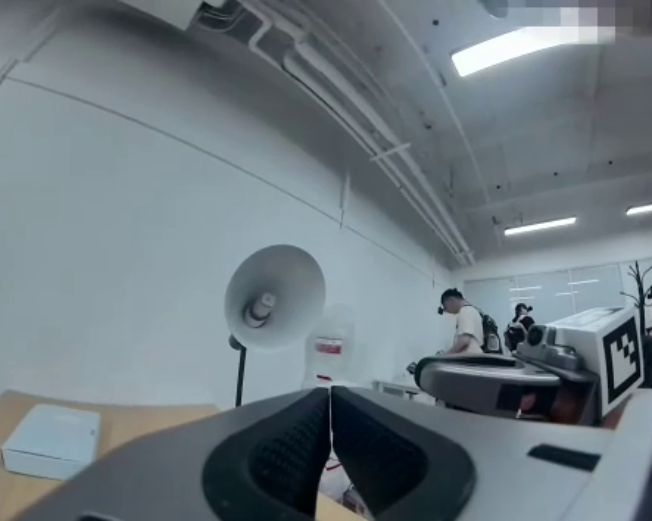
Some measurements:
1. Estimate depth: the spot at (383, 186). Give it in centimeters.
Looks like 274.3 cm.
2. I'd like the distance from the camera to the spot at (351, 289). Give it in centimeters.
Its depth is about 192.0 cm.
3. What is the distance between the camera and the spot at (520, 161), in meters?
About 2.635 m.
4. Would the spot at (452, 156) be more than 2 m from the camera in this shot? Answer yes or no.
Yes
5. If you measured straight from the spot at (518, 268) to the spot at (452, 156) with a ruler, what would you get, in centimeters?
Looks like 268.5 cm.
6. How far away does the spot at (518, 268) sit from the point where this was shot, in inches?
That's 143.6 in.
